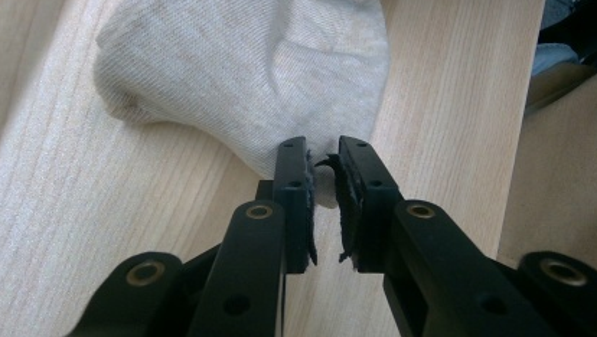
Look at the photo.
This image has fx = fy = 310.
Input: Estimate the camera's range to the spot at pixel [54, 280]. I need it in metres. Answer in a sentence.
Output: From where the picture was taken, the spot at pixel [54, 280] is about 0.101 m away.
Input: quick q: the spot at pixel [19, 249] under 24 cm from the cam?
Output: yes
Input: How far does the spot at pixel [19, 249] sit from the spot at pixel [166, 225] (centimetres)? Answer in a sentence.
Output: The distance separating the spot at pixel [166, 225] and the spot at pixel [19, 249] is roughly 4.4 cm.
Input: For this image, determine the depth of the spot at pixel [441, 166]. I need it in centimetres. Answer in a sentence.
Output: From the lens, the spot at pixel [441, 166] is about 14.2 cm away.
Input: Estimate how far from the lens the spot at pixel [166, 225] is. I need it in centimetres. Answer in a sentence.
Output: In camera coordinates, the spot at pixel [166, 225] has a depth of 11.1 cm.
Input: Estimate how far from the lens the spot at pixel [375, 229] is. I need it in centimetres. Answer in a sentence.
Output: From where the picture was taken, the spot at pixel [375, 229] is about 7.6 cm away.
